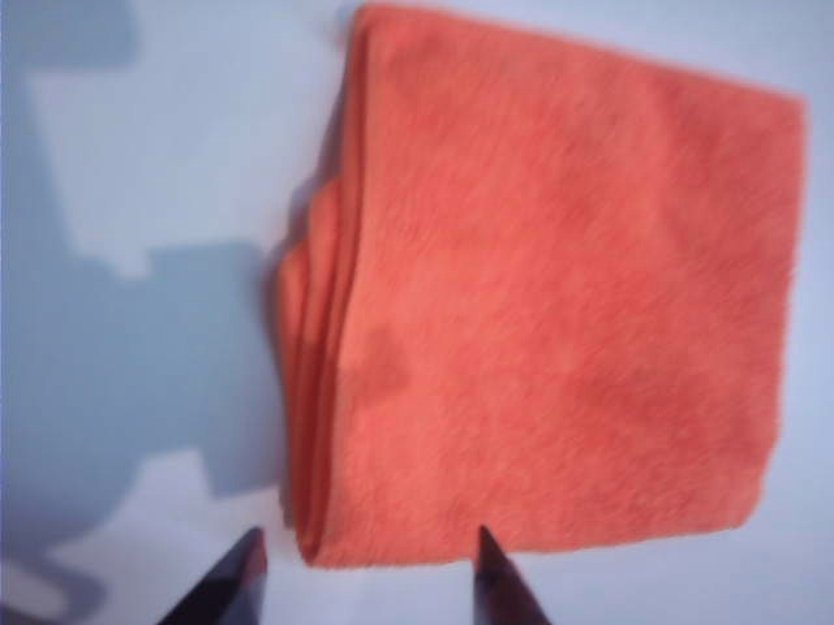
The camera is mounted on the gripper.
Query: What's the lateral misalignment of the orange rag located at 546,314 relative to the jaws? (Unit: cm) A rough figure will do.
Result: right by 4 cm
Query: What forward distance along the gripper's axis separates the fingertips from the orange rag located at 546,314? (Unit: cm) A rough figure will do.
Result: 9 cm
